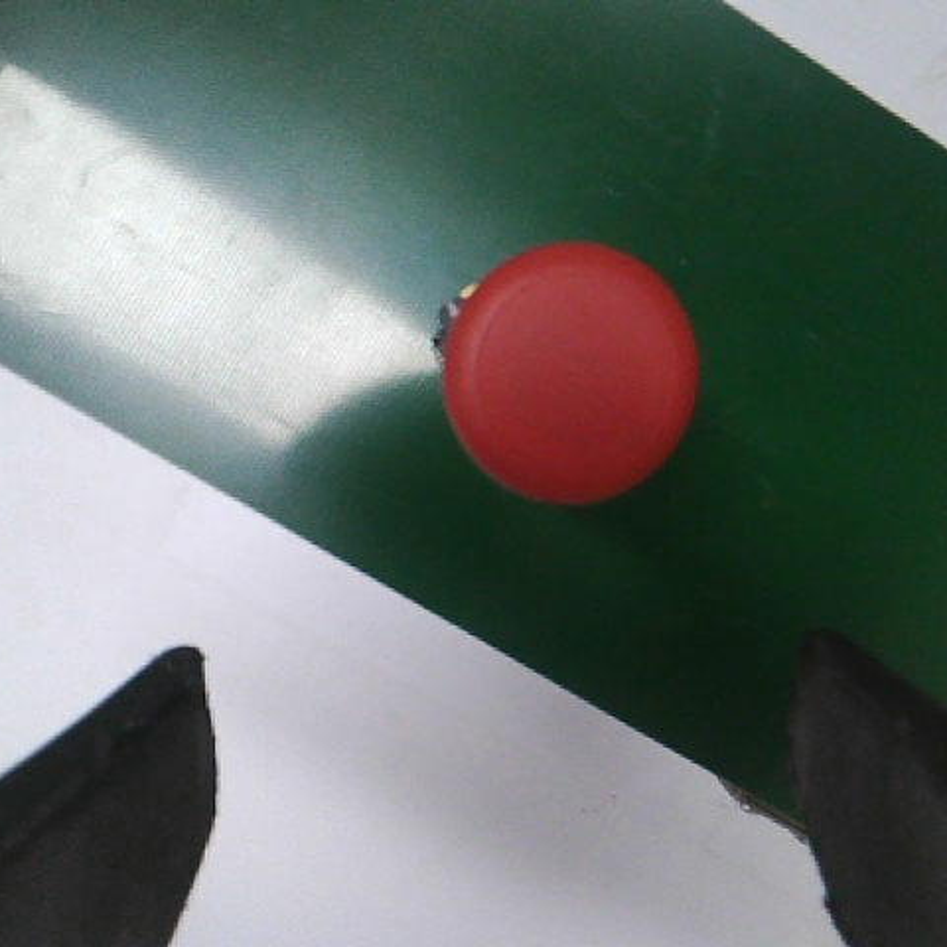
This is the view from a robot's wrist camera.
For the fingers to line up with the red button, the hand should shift 0.6 cm to the right.
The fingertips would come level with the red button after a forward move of 1.9 cm.
